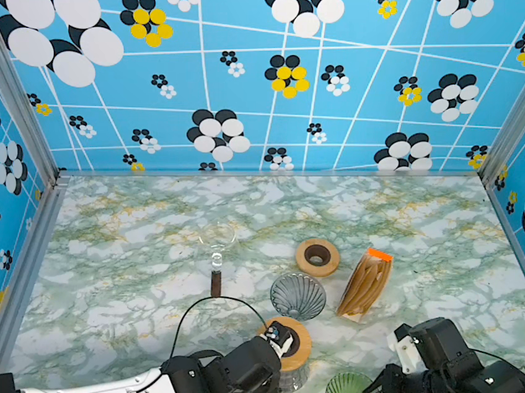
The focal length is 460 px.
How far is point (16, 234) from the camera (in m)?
1.122
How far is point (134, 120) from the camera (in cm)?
114.6
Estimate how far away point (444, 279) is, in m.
1.025
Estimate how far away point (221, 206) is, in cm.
116.4
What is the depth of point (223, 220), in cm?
112.8
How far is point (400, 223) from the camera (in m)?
1.125
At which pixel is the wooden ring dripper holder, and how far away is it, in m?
(291, 364), 0.794 m
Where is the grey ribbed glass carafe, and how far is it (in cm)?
(289, 380), 83.8 cm
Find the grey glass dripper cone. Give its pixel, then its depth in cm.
(297, 296), 94.9 cm
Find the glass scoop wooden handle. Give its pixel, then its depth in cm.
(216, 278), 94.5 cm
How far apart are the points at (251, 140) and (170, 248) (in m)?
0.353
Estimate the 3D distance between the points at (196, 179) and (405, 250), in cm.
55.7
